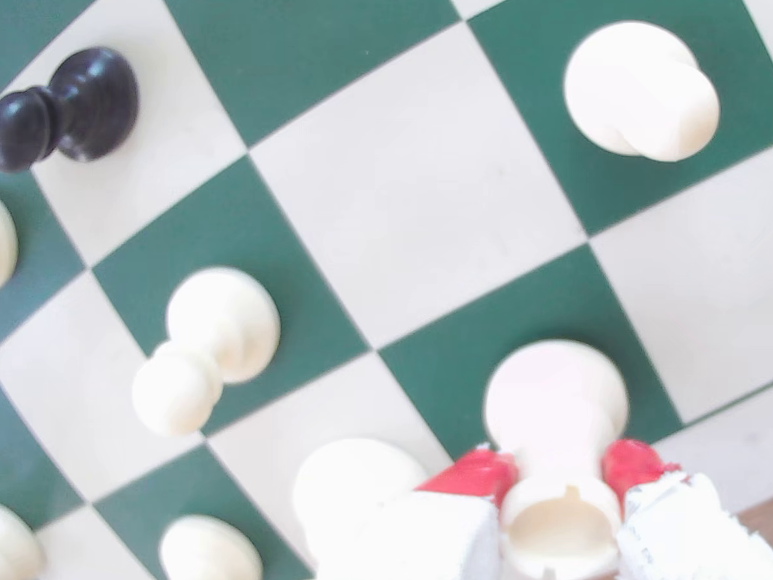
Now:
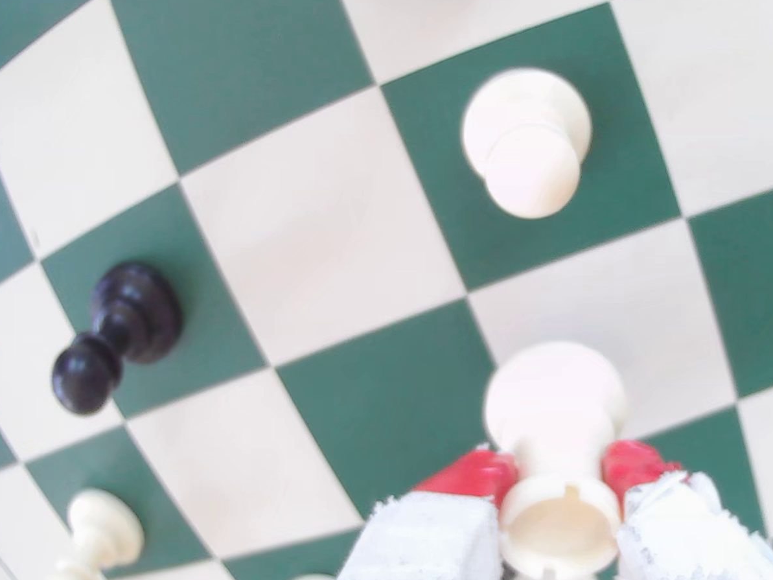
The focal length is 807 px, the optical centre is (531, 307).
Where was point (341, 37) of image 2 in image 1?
out of view
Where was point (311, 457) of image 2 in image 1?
out of view
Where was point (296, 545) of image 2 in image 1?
out of view
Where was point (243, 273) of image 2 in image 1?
out of view
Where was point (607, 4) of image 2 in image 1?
out of view
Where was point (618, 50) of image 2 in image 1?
out of view
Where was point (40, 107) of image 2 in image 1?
out of view
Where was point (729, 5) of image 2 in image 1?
out of view
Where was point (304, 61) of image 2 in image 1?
out of view
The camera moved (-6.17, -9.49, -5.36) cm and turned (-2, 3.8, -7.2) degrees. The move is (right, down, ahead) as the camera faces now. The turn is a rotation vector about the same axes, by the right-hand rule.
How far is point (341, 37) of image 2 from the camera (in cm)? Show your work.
In image 1: out of view, so can't triangulate
Estimated depth: about 11.3 cm
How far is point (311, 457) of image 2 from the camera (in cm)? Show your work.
In image 1: out of view, so can't triangulate
Estimated depth: about 14.3 cm
